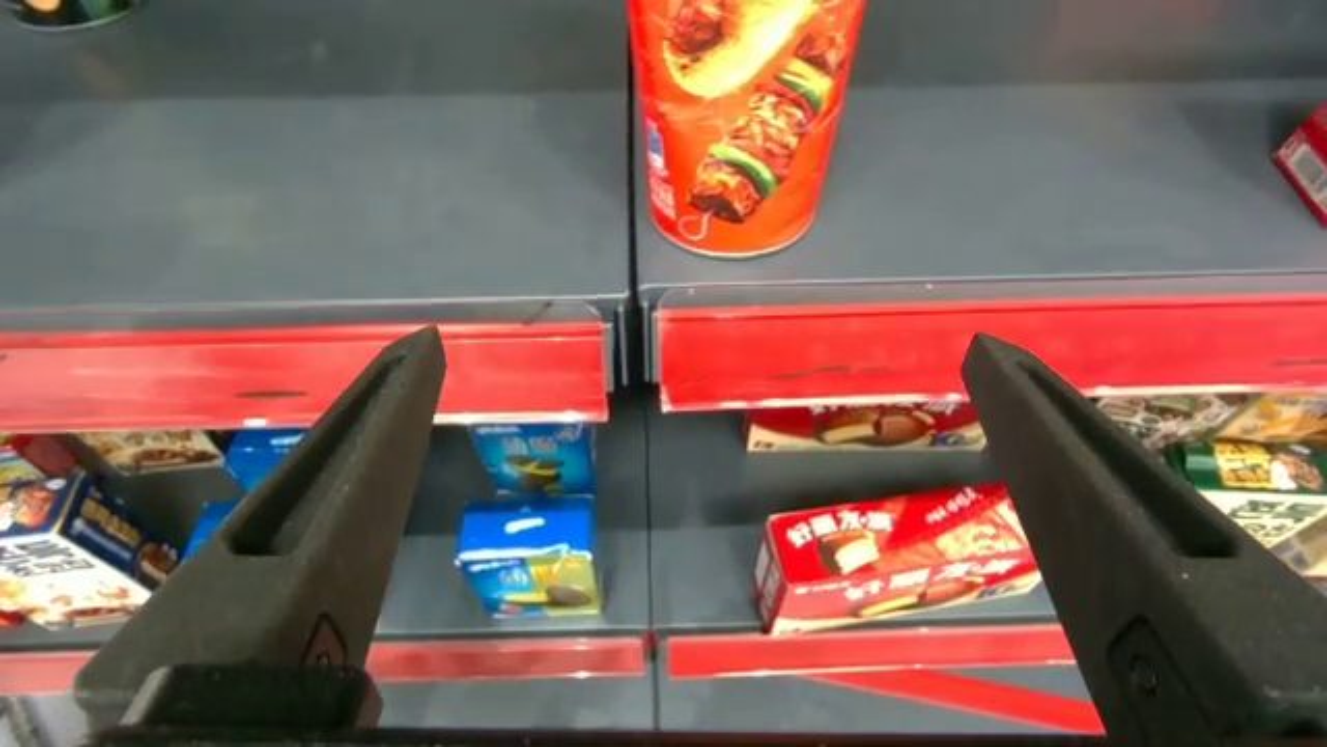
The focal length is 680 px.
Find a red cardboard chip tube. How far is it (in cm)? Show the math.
Pixel: (739, 115)
Edges: (641, 128), (836, 128)
Size in pixels = 836 - 641 = 195 px
Real size: about 6.7 cm
Distance from the camera = focal length * real size / size in pixels = 680 * 6.7 / 195 = 23.4 cm
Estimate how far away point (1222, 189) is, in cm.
28.2
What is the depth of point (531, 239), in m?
0.269
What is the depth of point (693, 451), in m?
0.687
